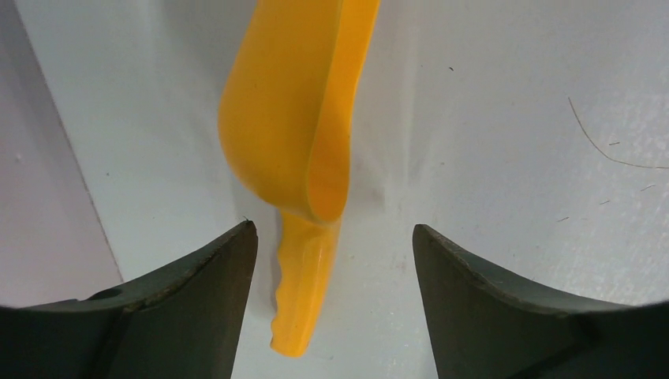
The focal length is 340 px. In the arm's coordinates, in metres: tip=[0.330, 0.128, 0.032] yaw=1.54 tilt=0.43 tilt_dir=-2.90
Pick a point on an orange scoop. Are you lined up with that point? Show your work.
Orange scoop: at (289, 92)
Where the gripper would land: (331, 230)
Error right in the picture ≈ -0.005 m
Error up in the picture ≈ 0.066 m
Picture right, in the arm's axes = (cos(yaw), sin(yaw)) = (cos(1.54), sin(1.54)) = (0.031, 1.000)
Picture up, in the arm's axes = (-sin(yaw), cos(yaw)) = (-1.000, 0.031)
Move = error right × picture right + error up × picture up = -0.005 × (0.031, 1.000) + 0.066 × (-1.000, 0.031) = (-0.066, -0.003) m
Goal = tip + move = (0.330, 0.128) + (-0.066, -0.003) = (0.264, 0.125) m
Distance to move = √((-0.066)² + (-0.003)²) = 0.066 m
Lined up (within 0.02 m)? 0.066 ≥ 0.02, so no
